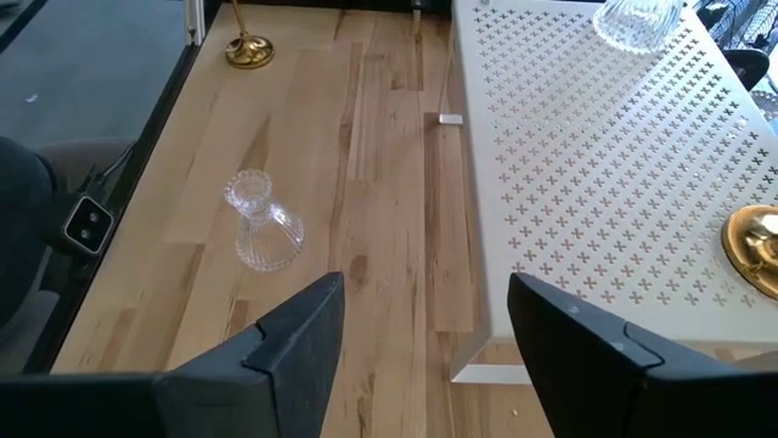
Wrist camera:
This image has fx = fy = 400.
the gold holder at (749, 232) horizontal side vs hand: Right
approach-axis distance from fingertips to the gold holder at (749, 232): 12 cm
